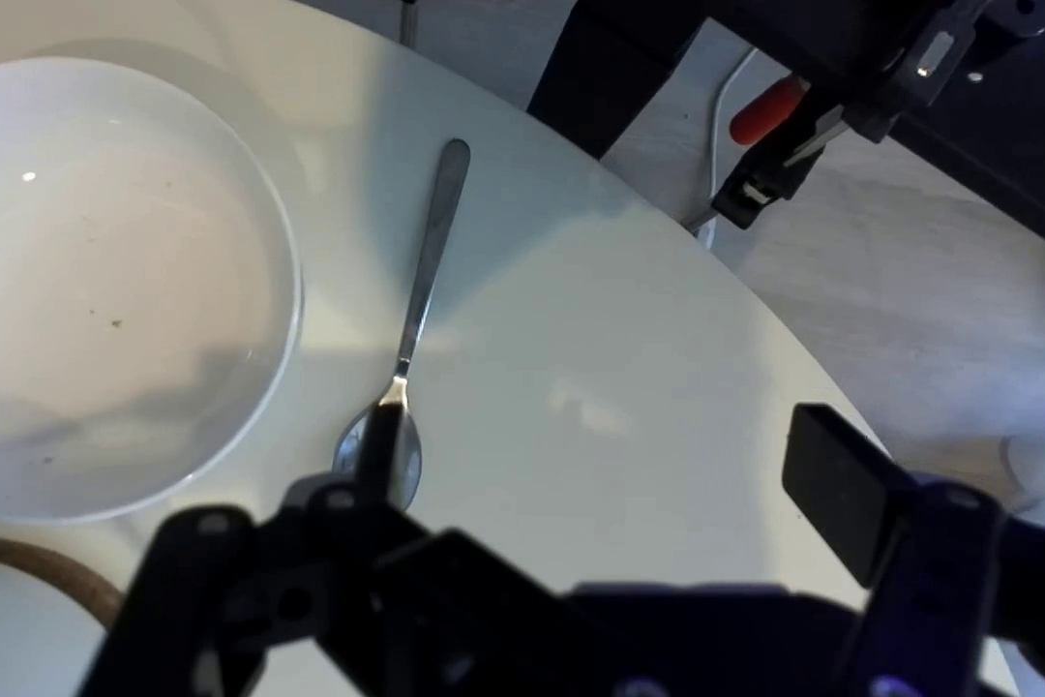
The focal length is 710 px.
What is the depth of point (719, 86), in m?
1.208
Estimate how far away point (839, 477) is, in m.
0.138
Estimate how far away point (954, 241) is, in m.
1.256
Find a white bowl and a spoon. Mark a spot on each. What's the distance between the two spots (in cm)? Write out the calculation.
White bowl: at (43, 319), depth ≈ 31.0 cm
Spoon: at (415, 324), depth ≈ 33.7 cm
Difference in the image plane ≈ 16.1 cm
Depth difference = 33.7 - 31.0 = 2.7 cm
Straight-line distance = √(difference in the image plane² + depth difference²) = √(16.1² + 2.7²) = 16.3 cm
